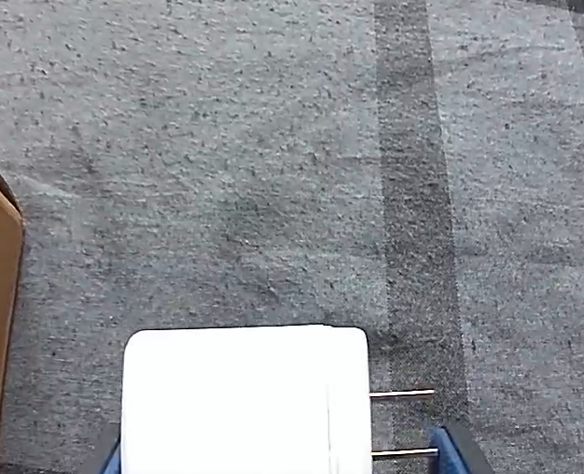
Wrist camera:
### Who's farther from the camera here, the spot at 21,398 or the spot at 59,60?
the spot at 59,60

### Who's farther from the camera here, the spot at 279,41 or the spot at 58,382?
the spot at 279,41

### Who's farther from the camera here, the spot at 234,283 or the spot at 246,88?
the spot at 246,88

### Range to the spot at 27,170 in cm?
22.8 centimeters

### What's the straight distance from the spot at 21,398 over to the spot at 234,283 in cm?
9.4 centimeters

